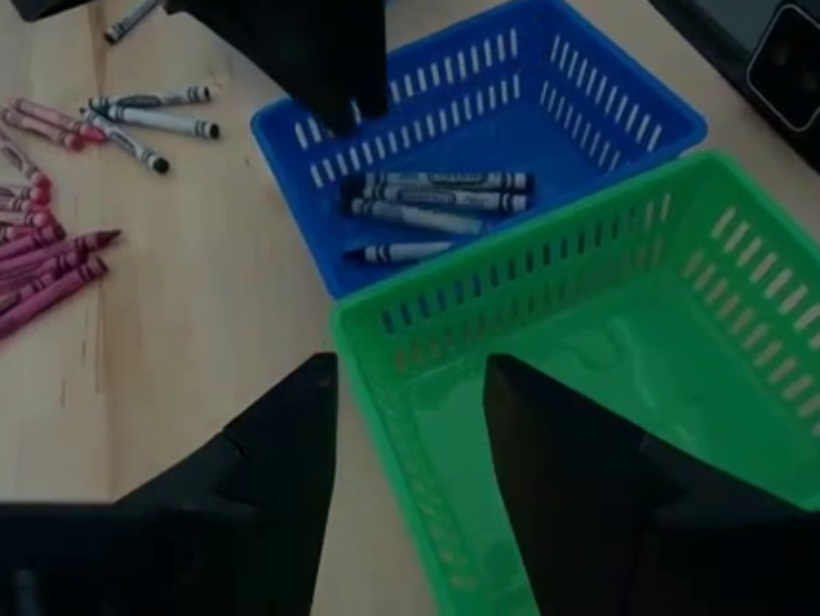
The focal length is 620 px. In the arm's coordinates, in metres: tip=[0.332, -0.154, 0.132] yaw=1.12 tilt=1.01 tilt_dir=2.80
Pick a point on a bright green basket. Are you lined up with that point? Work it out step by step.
Bright green basket: pixel (664, 292)
Spot straight below the gripper: (452, 539)
Gap right in the picture ≈ 0.094 m
Gap up in the picture ≈ 0.097 m
Picture right, in the arm's axes = (cos(yaw), sin(yaw)) = (cos(1.12), sin(1.12)) = (0.436, 0.900)
Picture up, in the arm's axes = (-sin(yaw), cos(yaw)) = (-0.900, 0.436)
Move = gap right · picture right + gap up · picture up = 0.094 · (0.436, 0.900) + 0.097 · (-0.900, 0.436) = (-0.046, 0.127) m
Goal = tip + move = (0.332, -0.154) + (-0.046, 0.127) = (0.286, -0.027) m
Length of the move = √((-0.046)² + 0.127²) = 0.135 m
Lined up (within 0.02 m)? 0.135 ≥ 0.02, so no
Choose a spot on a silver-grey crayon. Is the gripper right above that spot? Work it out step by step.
Silver-grey crayon: pixel (452, 224)
Spot straight below the gripper: (452, 539)
Gap right in the picture ≈ 0.012 m
Gap up in the picture ≈ 0.137 m
Picture right, in the arm's axes = (cos(yaw), sin(yaw)) = (cos(1.12), sin(1.12)) = (0.436, 0.900)
Picture up, in the arm's axes = (-sin(yaw), cos(yaw)) = (-0.900, 0.436)
Move = gap right · picture right + gap up · picture up = 0.012 · (0.436, 0.900) + 0.137 · (-0.900, 0.436) = (-0.118, 0.071) m
Goal = tip + move = (0.332, -0.154) + (-0.118, 0.071) = (0.214, -0.083) m
Length of the move = √((-0.118)² + 0.071²) = 0.138 m
Lined up (within 0.02 m)? 0.138 ≥ 0.02, so no
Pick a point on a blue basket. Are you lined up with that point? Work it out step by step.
Blue basket: pixel (523, 98)
Spot straight below the gripper: (452, 539)
Gap right in the picture ≈ 0.056 m
Gap up in the picture ≈ 0.214 m
Picture right, in the arm's axes = (cos(yaw), sin(yaw)) = (cos(1.12), sin(1.12)) = (0.436, 0.900)
Picture up, in the arm's axes = (-sin(yaw), cos(yaw)) = (-0.900, 0.436)
Move = gap right · picture right + gap up · picture up = 0.056 · (0.436, 0.900) + 0.214 · (-0.900, 0.436) = (-0.168, 0.144) m
Goal = tip + move = (0.332, -0.154) + (-0.168, 0.144) = (0.164, -0.010) m
Length of the move = √((-0.168)² + 0.144²) = 0.221 m
Lined up (within 0.02 m)? 0.221 ≥ 0.02, so no
